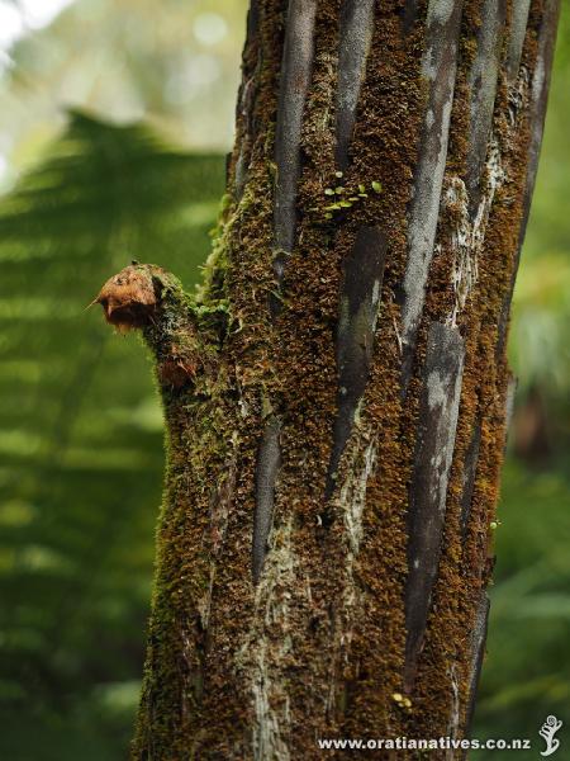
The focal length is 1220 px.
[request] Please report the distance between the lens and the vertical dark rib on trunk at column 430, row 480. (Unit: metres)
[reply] 0.673 metres, roughly.
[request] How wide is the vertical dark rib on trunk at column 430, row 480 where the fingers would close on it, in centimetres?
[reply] The vertical dark rib on trunk at column 430, row 480: about 2.0 centimetres.
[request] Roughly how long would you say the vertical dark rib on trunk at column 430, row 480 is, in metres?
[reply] Around 0.200 metres long.
